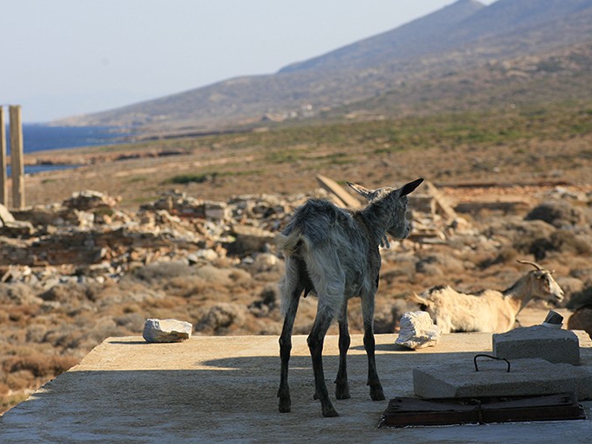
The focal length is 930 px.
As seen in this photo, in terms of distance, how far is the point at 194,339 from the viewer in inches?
371

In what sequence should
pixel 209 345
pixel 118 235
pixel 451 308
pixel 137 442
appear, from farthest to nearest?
1. pixel 118 235
2. pixel 451 308
3. pixel 209 345
4. pixel 137 442

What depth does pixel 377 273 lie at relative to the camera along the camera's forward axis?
6.97 meters

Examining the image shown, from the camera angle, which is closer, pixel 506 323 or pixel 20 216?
pixel 506 323

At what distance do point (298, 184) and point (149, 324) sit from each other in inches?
1482

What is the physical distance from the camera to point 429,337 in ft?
28.3

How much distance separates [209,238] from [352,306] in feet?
26.2

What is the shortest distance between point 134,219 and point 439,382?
2102cm

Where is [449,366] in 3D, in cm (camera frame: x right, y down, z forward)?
(110, 104, 675)

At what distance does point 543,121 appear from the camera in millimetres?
74784

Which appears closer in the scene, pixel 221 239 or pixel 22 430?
pixel 22 430

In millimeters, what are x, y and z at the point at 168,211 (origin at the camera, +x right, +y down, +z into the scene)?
(-3946, -321, 28654)

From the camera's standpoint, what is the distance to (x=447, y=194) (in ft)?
119

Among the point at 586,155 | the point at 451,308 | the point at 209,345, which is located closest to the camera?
the point at 209,345

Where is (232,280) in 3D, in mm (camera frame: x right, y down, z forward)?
(-1411, 1306, 20615)

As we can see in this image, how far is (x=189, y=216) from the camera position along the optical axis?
2843 centimetres

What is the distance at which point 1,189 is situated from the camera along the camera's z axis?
1074 inches

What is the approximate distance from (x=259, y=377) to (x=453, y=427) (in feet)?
7.25

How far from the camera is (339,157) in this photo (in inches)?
2481

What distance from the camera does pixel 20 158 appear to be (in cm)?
2719

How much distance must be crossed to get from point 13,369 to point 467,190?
26.9 metres

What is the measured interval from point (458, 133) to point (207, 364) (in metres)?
67.9

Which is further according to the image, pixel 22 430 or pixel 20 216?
pixel 20 216
